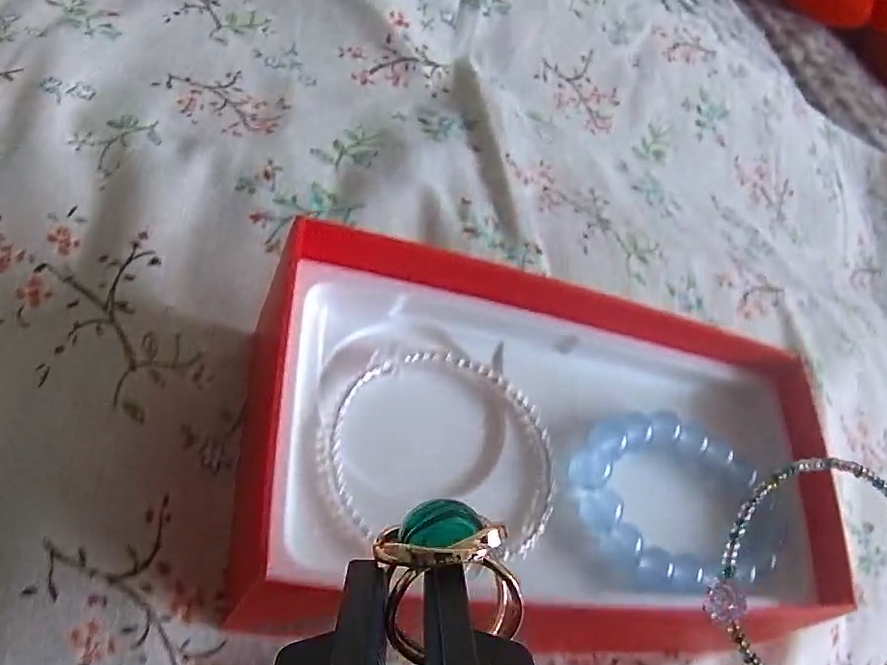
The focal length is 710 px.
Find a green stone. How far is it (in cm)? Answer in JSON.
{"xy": [442, 521], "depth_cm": 12.5}
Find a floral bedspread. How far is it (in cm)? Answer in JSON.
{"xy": [2, 89], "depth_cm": 21.5}
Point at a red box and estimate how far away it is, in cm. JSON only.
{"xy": [265, 604], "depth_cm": 14.6}
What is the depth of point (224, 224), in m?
0.227
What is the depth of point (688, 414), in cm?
21.8
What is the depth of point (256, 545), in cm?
13.7
